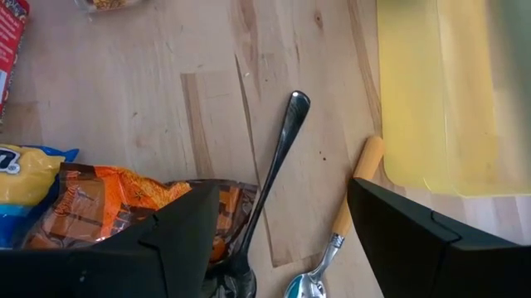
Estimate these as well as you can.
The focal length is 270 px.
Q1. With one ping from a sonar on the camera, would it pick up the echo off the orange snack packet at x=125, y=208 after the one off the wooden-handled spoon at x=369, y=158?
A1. no

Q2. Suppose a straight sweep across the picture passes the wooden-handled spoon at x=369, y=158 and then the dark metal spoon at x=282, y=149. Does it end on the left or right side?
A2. left

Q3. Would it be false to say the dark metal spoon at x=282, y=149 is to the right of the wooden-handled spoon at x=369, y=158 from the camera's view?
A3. yes

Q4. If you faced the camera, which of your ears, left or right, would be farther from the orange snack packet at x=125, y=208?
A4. left

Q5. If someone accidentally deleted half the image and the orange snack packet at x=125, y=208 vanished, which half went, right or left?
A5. left

